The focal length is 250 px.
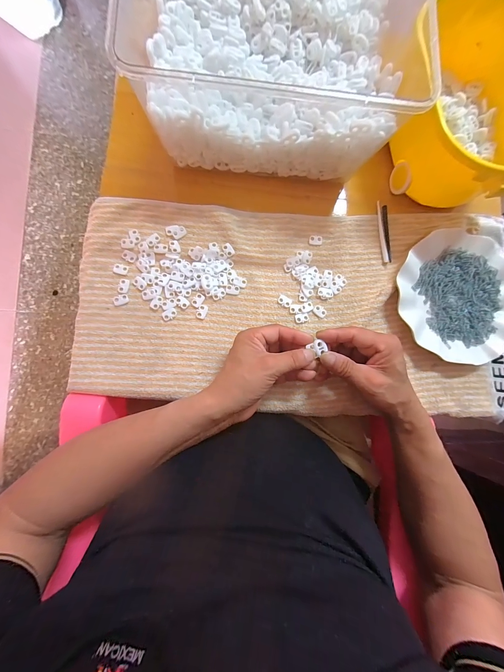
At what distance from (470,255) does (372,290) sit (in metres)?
0.153

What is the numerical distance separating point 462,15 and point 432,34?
0.204m

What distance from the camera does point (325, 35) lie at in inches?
12.18

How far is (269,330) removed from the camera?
11.76 inches

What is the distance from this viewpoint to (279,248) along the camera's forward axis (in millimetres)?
358

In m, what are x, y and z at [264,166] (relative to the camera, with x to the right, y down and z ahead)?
(0.017, -0.225, 0.337)

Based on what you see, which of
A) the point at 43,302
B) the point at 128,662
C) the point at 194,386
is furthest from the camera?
the point at 43,302

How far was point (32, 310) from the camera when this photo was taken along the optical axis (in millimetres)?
787

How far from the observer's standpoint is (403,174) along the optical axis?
359 mm

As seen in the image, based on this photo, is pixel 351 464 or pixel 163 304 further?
pixel 351 464

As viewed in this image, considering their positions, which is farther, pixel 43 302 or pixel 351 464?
pixel 43 302

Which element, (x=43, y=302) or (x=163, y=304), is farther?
(x=43, y=302)

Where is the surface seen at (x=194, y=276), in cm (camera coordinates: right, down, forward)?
(-7.6, -8.0, 33.9)

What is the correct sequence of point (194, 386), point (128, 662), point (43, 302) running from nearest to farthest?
point (128, 662) → point (194, 386) → point (43, 302)

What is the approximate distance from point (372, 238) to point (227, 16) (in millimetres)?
319

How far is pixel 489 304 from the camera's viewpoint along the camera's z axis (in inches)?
14.34

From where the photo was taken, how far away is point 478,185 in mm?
310

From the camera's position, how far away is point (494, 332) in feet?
1.179

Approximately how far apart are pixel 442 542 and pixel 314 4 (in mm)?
643

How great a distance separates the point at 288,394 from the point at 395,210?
0.330 metres

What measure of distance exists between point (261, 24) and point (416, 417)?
0.496 m

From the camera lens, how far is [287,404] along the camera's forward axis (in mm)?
339

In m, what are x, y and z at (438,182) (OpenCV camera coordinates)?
(0.242, -0.200, 0.330)
